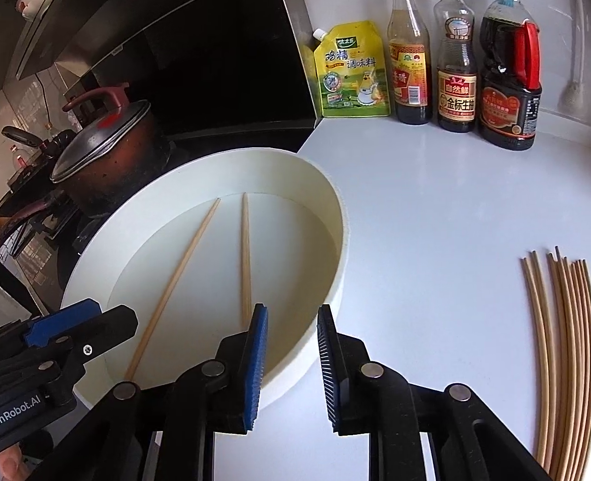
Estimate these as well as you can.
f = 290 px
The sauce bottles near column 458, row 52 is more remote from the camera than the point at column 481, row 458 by 250 mm.
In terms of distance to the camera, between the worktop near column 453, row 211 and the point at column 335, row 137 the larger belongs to the point at column 335, row 137.
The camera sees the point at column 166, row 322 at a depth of 239 mm.
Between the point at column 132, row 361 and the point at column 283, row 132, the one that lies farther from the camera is the point at column 283, row 132.
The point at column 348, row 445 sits 160 mm from the camera.
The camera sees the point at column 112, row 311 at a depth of 125 mm.
